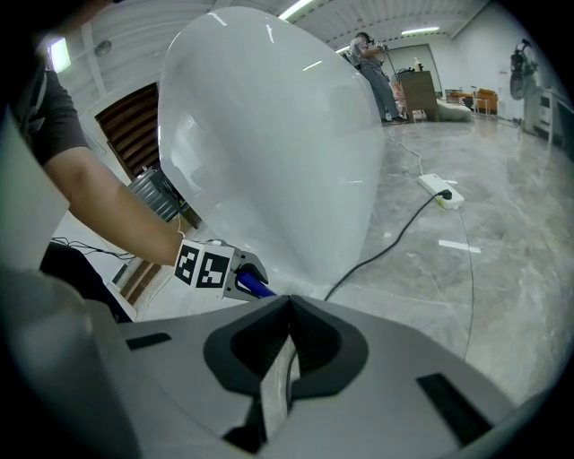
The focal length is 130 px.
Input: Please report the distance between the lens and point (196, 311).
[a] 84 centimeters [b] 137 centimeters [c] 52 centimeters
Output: c
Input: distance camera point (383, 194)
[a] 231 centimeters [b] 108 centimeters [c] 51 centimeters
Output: c
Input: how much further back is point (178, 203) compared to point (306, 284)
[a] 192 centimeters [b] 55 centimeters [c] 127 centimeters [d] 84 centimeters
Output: c
